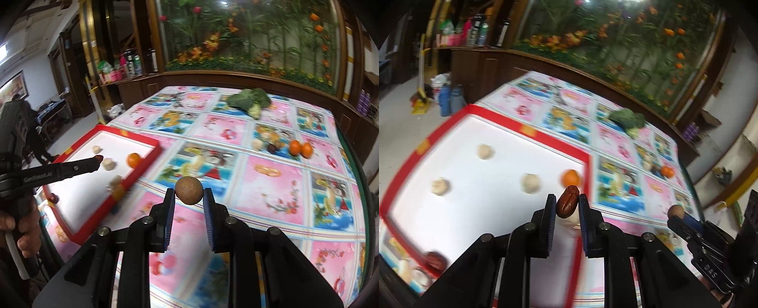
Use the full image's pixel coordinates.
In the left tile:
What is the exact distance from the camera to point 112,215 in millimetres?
197

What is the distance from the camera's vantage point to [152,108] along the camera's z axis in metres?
0.495

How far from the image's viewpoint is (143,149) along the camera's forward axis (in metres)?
0.309

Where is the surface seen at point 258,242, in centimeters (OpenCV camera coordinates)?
(3.9, 4.8, 6.4)

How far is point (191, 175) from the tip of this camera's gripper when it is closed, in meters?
0.118

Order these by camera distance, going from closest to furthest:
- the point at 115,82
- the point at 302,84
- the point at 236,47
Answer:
1. the point at 302,84
2. the point at 236,47
3. the point at 115,82

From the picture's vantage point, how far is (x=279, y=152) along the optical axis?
261mm

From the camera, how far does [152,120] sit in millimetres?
421

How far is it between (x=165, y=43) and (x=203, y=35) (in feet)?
1.328

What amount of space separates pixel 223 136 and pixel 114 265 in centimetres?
31.0

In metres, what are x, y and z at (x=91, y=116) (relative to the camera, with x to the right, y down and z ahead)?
(-2.184, -0.903, 2.703)

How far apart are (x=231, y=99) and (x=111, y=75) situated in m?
1.704

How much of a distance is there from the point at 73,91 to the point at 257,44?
361.2 cm

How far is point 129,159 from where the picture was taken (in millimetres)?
256

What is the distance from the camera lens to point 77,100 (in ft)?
8.216

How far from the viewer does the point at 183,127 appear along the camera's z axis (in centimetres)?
36.7

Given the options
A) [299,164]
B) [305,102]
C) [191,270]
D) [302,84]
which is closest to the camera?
[191,270]

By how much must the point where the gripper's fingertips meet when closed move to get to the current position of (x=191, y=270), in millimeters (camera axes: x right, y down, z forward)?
(4, 97, 3)

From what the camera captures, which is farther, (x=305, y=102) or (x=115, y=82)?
(x=115, y=82)

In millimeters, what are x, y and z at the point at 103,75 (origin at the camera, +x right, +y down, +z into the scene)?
(-1107, -1059, 1470)

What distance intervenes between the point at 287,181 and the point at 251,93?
10.91 inches

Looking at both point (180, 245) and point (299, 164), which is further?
point (299, 164)

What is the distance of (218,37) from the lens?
34.31 inches

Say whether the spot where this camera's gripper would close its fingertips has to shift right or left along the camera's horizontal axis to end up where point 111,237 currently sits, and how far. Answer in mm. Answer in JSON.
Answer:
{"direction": "left", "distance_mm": 43}

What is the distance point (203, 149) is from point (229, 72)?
1023mm

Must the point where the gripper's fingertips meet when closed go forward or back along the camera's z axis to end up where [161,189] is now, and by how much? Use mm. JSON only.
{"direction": "forward", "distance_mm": 101}

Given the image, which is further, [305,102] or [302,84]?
[302,84]
